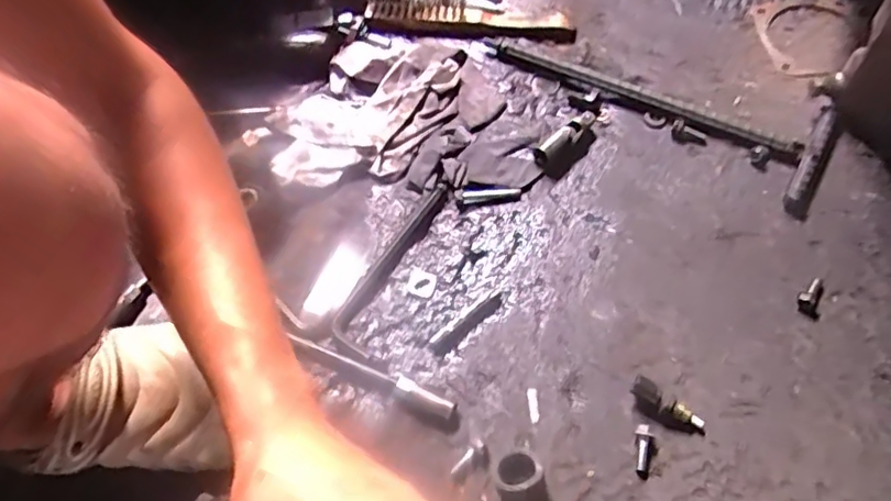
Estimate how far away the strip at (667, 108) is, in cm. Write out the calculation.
Opposite edges: (496, 47), (800, 154)
Actual span ~ 32.1 cm
Span in pixels = sqrt((800 - 496)**2 + (154 - 47)**2) = 322 px
Focal length ~ 640 px
Depth = focal length * actual span / span in pixels = 640 * 32.1 / 322 = 63.8 cm
